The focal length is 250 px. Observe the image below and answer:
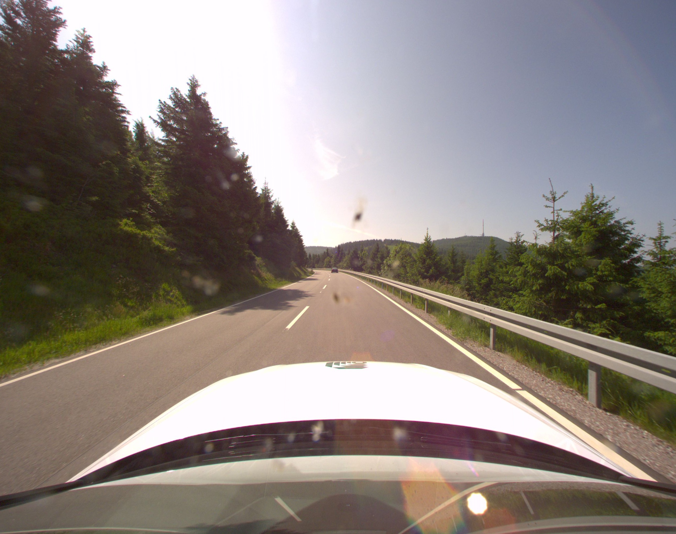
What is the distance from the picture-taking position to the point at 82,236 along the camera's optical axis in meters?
9.53

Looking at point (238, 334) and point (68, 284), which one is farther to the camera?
point (68, 284)

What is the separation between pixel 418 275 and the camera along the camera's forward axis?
1016 inches

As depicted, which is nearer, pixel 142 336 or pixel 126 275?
pixel 142 336

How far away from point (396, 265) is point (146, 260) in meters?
32.0

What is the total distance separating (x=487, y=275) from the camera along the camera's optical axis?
30.8m

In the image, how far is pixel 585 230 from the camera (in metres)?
13.8

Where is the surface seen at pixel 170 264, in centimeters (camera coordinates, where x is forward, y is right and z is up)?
(1375, -935, 5)

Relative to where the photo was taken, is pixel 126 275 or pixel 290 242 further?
pixel 290 242

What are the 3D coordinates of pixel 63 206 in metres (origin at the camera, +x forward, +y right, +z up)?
(10.13, -11.19, 2.34)

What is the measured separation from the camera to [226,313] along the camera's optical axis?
9.41 m

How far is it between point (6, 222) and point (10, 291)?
2568 mm

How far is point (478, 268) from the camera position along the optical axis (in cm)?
3143

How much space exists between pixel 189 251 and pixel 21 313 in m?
10.8

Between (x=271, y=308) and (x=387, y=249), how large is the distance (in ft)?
209

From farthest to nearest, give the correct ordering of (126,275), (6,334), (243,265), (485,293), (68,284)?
(485,293)
(243,265)
(126,275)
(68,284)
(6,334)

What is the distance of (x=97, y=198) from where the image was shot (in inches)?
488

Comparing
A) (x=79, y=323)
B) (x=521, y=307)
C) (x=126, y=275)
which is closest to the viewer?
(x=79, y=323)

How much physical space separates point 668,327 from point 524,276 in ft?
13.7

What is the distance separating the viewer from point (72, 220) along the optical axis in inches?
395

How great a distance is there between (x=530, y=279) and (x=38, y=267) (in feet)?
58.6

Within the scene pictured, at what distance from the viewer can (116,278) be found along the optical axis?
989 cm

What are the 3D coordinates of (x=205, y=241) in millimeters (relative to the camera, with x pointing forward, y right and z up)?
(17955, -9711, 1690)
